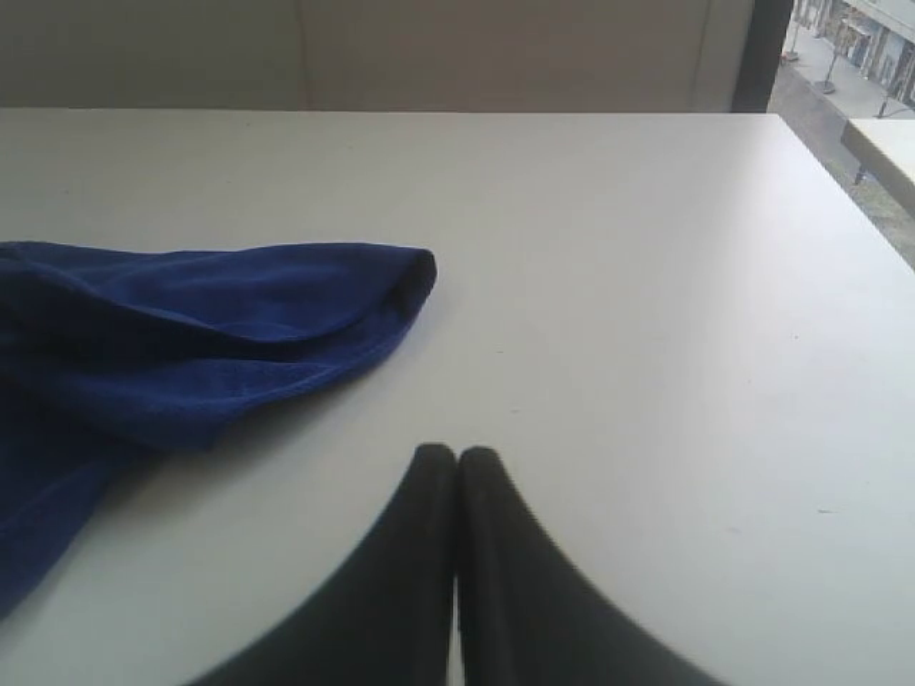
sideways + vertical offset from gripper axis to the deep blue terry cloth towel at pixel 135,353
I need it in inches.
6.2 in to the left and 2.8 in down.
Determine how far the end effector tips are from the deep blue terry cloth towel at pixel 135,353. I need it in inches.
Approximately 11.3 in.
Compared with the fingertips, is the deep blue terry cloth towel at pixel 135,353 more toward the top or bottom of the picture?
Top.
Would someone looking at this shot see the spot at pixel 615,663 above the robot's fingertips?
No.
